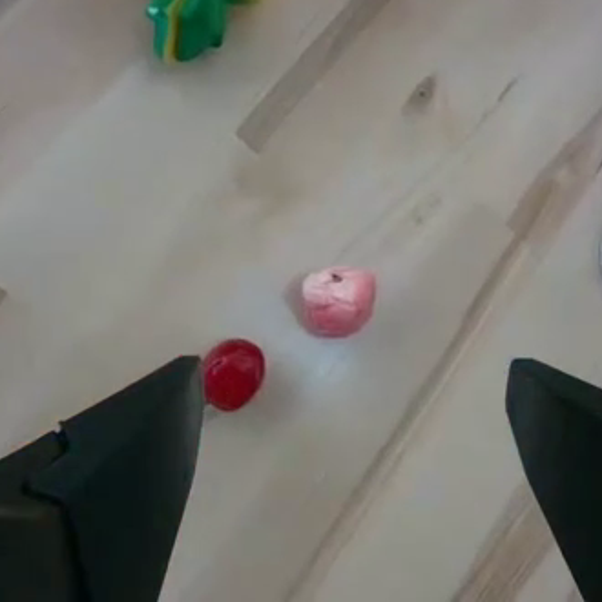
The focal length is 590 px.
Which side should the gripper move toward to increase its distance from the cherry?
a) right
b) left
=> a) right
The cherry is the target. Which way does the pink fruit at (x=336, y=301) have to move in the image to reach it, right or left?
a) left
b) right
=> a) left
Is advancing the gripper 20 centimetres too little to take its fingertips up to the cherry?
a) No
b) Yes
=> a) No
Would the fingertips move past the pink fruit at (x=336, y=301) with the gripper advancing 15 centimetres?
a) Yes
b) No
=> a) Yes
